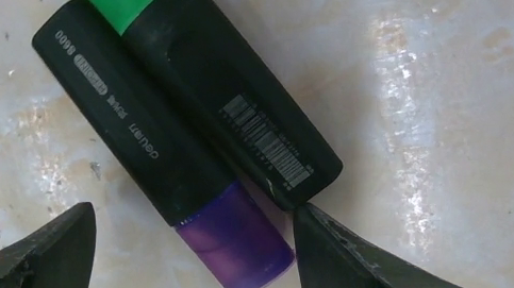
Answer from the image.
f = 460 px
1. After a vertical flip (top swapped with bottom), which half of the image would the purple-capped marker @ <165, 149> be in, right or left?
Left.
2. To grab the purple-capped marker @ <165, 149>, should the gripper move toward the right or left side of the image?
Left.
